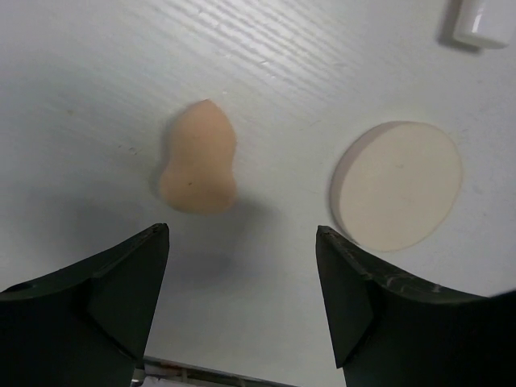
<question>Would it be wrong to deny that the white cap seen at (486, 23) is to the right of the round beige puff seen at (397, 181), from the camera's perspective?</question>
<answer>yes</answer>
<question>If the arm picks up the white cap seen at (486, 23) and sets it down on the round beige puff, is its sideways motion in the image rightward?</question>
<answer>no</answer>
